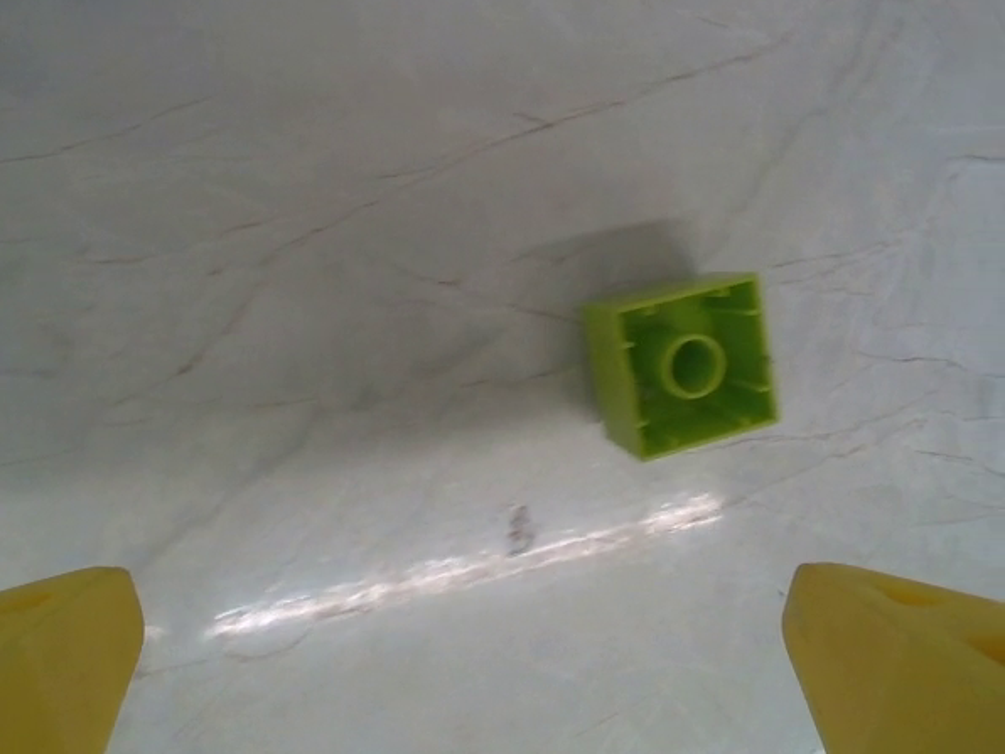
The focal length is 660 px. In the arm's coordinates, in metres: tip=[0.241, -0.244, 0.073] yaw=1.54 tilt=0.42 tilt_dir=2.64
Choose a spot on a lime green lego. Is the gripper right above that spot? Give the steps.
Lime green lego: at (680, 365)
Going straight down, the gripper lands at: (408, 488)
Gap right in the image ~ 0.055 m
Gap up in the image ~ 0.028 m
Image right, in the arm's axes = (cos(yaw), sin(yaw)) = (cos(1.54), sin(1.54)) = (0.031, 1.000)
Image up, in the arm's axes = (-sin(yaw), cos(yaw)) = (-1.000, 0.031)
Move = gap right * image right + gap up * image up = 0.055 * (0.031, 1.000) + 0.028 * (-1.000, 0.031) = (-0.026, 0.056) m
Goal = tip + move = (0.241, -0.244) + (-0.026, 0.056) = (0.215, -0.188) m
Distance to move = sqrt((-0.026)**2 + 0.056**2) = 0.062 m
Lined up (within 0.02 m)? 0.062 >= 0.02, so no
